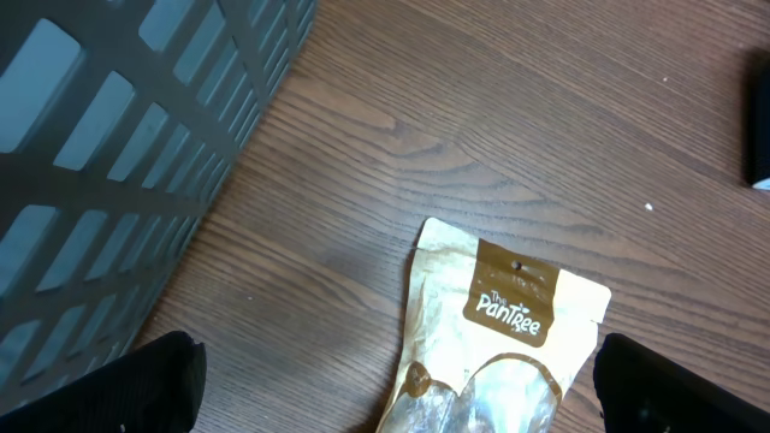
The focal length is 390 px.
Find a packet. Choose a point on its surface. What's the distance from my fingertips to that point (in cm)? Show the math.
Where the fingertips would meet: pixel (383, 355), depth ≈ 9.5 cm
Packet: pixel (507, 313), depth ≈ 27.7 cm
Ahead = object depth - fingertip depth = 27.7 - 9.5 = 18.2 cm
Right of the fingertips ≈ 8.6 cm
Down from the fingertips ≈ 3.4 cm
Straight-line distance = √(ahead² + right² + down²) = √(18.2² + 8.6² + 3.4²) = 20.4 cm
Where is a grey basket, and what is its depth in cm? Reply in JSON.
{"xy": [140, 78], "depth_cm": 11.2}
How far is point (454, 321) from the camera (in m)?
0.264
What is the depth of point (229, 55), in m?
0.159
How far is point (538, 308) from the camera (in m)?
0.285
